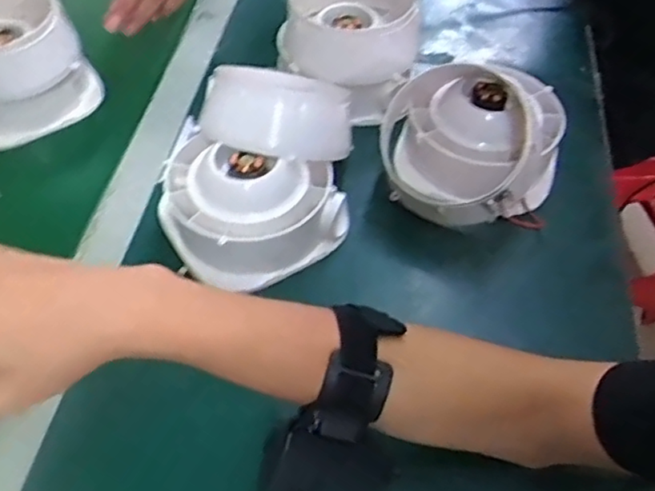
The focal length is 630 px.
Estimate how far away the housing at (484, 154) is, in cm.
53.4
